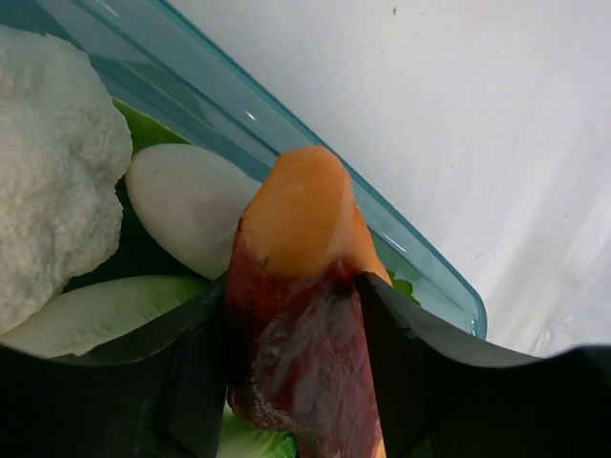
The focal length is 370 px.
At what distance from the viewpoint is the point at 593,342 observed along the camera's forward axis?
2.052 ft

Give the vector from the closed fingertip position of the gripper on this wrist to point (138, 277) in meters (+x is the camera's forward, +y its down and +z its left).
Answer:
(0.015, 0.001, 0.072)

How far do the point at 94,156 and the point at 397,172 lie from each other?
193mm

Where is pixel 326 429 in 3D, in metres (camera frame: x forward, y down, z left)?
(0.155, 0.083, -0.008)

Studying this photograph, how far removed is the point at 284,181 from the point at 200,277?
0.323 ft

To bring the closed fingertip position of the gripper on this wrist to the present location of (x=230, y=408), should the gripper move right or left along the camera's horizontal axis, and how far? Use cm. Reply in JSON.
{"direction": "left", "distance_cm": 2.7}

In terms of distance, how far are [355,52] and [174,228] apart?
0.463 feet

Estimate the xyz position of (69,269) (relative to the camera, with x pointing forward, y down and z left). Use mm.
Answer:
(125, 13, 81)

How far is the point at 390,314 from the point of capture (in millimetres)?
102

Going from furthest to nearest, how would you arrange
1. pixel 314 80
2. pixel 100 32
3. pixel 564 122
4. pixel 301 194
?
pixel 564 122, pixel 314 80, pixel 100 32, pixel 301 194

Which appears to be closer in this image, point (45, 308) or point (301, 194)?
point (301, 194)

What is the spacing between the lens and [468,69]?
252 mm

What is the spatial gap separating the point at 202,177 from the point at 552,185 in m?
0.355

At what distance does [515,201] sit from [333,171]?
30.3 cm

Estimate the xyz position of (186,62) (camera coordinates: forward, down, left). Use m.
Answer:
(0.171, -0.079, 0.056)

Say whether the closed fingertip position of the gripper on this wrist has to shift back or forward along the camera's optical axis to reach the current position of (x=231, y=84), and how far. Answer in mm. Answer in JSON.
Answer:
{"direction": "forward", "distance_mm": 35}

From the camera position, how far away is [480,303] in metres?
0.388

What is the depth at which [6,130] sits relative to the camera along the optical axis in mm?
88

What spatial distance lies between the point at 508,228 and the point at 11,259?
0.376m

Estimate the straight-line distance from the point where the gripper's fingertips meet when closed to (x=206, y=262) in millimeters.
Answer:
43

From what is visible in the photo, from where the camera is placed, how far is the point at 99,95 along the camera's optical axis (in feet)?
0.403

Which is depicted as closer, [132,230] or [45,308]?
[45,308]

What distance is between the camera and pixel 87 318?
12.6 cm

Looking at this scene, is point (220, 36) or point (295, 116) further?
point (295, 116)

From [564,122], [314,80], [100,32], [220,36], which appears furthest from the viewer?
[564,122]

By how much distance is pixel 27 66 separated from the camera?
0.098m

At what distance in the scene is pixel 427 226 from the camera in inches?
11.74
